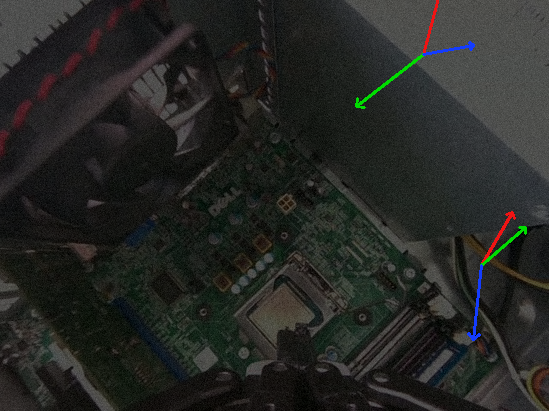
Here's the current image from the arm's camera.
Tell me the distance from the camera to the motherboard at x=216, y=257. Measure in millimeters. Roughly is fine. 238 millimeters.
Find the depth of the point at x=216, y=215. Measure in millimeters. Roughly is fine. 243 millimeters.
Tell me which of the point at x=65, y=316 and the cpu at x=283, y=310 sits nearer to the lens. The point at x=65, y=316.
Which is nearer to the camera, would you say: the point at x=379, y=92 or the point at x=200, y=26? The point at x=379, y=92.
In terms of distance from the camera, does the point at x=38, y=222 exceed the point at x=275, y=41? No.
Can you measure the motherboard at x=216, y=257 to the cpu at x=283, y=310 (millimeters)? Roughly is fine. 59 millimeters.
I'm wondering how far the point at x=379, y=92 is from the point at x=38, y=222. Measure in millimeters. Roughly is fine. 142 millimeters.
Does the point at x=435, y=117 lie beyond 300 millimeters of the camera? No.
